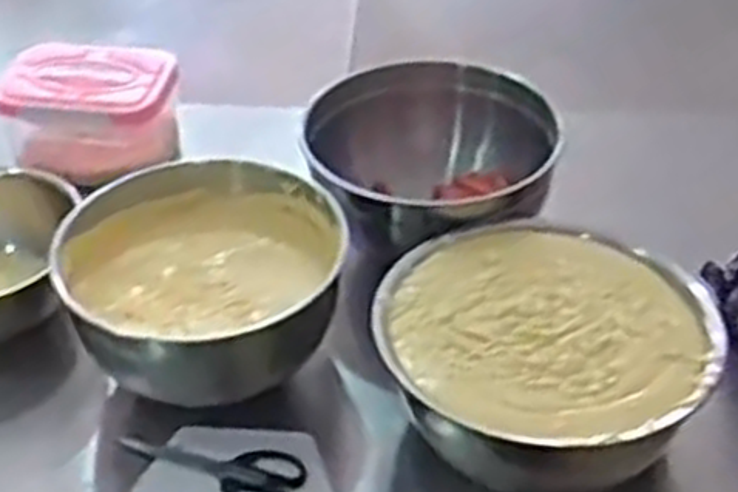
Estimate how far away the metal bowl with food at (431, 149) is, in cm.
125.7
